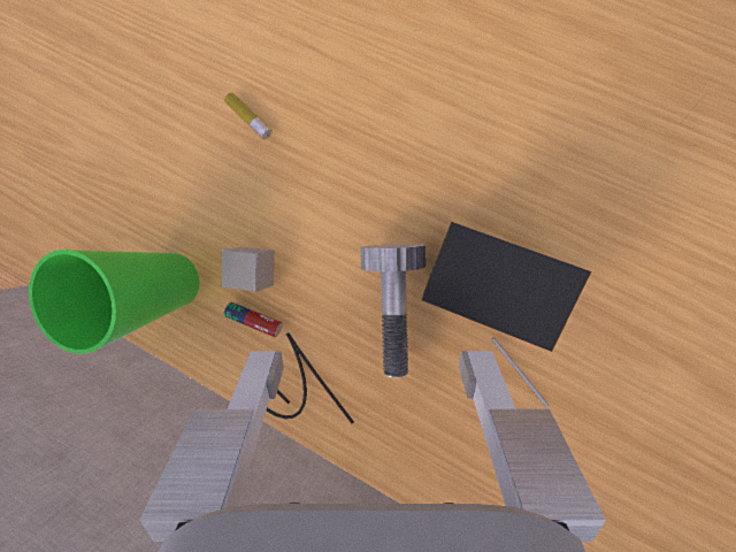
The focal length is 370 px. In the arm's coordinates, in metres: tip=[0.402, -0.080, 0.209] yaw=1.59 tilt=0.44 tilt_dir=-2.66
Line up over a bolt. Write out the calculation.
Bolt: at (393, 298)
Where the gripper would land: (404, 299)
Gap right in the picture: about -0.007 m
Gap up in the picture: about 0.002 m
Picture right, in the arm's axes = (cos(yaw), sin(yaw)) = (cos(1.59), sin(1.59)) = (-0.019, 1.000)
Picture up, in the arm's axes = (-sin(yaw), cos(yaw)) = (-1.000, -0.019)
Move = gap right * picture right + gap up * picture up = -0.007 * (-0.019, 1.000) + 0.002 * (-1.000, -0.019) = (-0.002, -0.007) m
Target = tip + move = (0.402, -0.080) + (-0.002, -0.007) = (0.400, -0.087) m
Distance to move = sqrt((-0.002)^2 + (-0.007)^2) = 0.007 m
Lined up before moving (within 0.02 m)? 0.007 < 0.02, so yes
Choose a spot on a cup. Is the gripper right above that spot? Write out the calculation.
Cup: at (85, 298)
Where the gripper would land: (404, 299)
Gap right in the picture: about -0.244 m
Gap up in the picture: about -0.001 m
Picture right, in the arm's axes = (cos(yaw), sin(yaw)) = (cos(1.59), sin(1.59)) = (-0.019, 1.000)
Picture up, in the arm's axes = (-sin(yaw), cos(yaw)) = (-1.000, -0.019)
Move = gap right * picture right + gap up * picture up = -0.244 * (-0.019, 1.000) + (-0.001) * (-1.000, -0.019) = (0.006, -0.244) m
Target = tip + move = (0.402, -0.080) + (0.006, -0.244) = (0.408, -0.324) m
Distance to move = sqrt(0.006^2 + (-0.244)^2) = 0.244 m
Lined up (within 0.02 m)? 0.244 >= 0.02, so no
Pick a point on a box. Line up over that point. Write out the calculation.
Box: at (504, 285)
Where the gripper would land: (404, 299)
Gap right in the picture: about 0.060 m
Gap up in the picture: about 0.022 m
Picture right, in the arm's axes = (cos(yaw), sin(yaw)) = (cos(1.59), sin(1.59)) = (-0.019, 1.000)
Picture up, in the arm's axes = (-sin(yaw), cos(yaw)) = (-1.000, -0.019)
Move = gap right * picture right + gap up * picture up = 0.060 * (-0.019, 1.000) + 0.022 * (-1.000, -0.019) = (-0.023, 0.060) m
Target = tip + move = (0.402, -0.080) + (-0.023, 0.060) = (0.379, -0.020) m
Distance to move = sqrt((-0.023)^2 + 0.060^2) = 0.064 m
Lined up before moving (within 0.02 m)? 0.064 >= 0.02, so no
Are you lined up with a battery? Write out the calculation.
Battery: at (253, 319)
Where the gripper would land: (404, 299)
Gap right in the picture: about -0.131 m
Gap up in the picture: about -0.025 m
Picture right, in the arm's axes = (cos(yaw), sin(yaw)) = (cos(1.59), sin(1.59)) = (-0.019, 1.000)
Picture up, in the arm's axes = (-sin(yaw), cos(yaw)) = (-1.000, -0.019)
Move = gap right * picture right + gap up * picture up = -0.131 * (-0.019, 1.000) + (-0.025) * (-1.000, -0.019) = (0.027, -0.131) m
Target = tip + move = (0.402, -0.080) + (0.027, -0.131) = (0.429, -0.211) m
Distance to move = sqrt(0.027^2 + (-0.131)^2) = 0.134 m
Lined up (within 0.02 m)? 0.134 >= 0.02, so no
